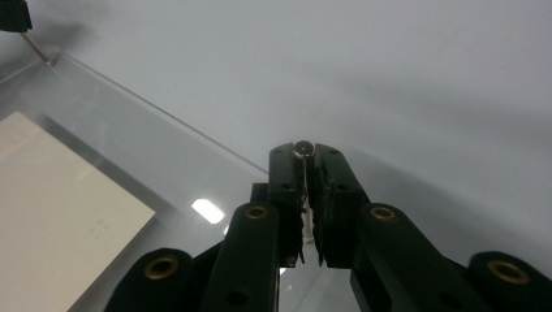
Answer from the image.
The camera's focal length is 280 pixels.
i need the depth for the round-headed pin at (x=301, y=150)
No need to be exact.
About 11 centimetres
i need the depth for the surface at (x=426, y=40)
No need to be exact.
About 16 centimetres
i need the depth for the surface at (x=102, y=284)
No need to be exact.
About 16 centimetres
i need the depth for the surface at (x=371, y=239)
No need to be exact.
About 6 centimetres
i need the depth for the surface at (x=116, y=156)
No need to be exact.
About 20 centimetres
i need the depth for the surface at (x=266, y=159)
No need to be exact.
About 16 centimetres
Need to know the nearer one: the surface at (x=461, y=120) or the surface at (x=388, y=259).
The surface at (x=388, y=259)
